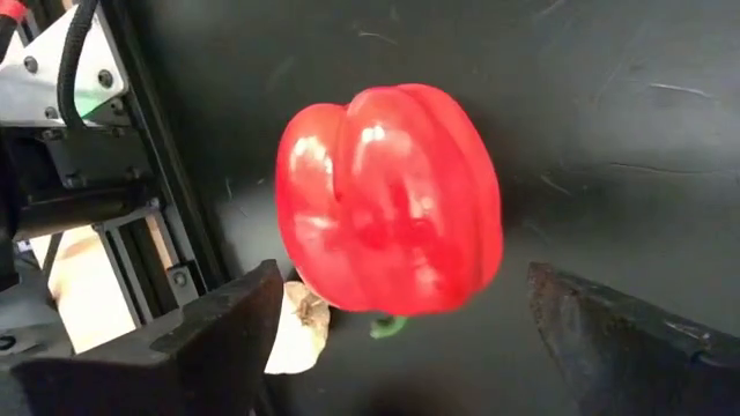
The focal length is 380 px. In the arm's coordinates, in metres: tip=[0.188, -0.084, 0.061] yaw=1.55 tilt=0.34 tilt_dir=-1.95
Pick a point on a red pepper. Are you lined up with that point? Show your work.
Red pepper: pixel (386, 185)
Spot straight below the gripper: (408, 275)
Error right in the image ~ -0.007 m
Error up in the image ~ 0.026 m
Image right, in the arm's axes = (cos(yaw), sin(yaw)) = (cos(1.55), sin(1.55)) = (0.021, 1.000)
Image up, in the arm's axes = (-sin(yaw), cos(yaw)) = (-1.000, 0.021)
Move = error right * image right + error up * image up = -0.007 * (0.021, 1.000) + 0.026 * (-1.000, 0.021) = (-0.026, -0.006) m
Target = tip + move = (0.188, -0.084) + (-0.026, -0.006) = (0.162, -0.090) m
Distance to move = sqrt((-0.026)**2 + (-0.006)**2) = 0.027 m
Lined up (within 0.02 m)? 0.027 >= 0.02, so no
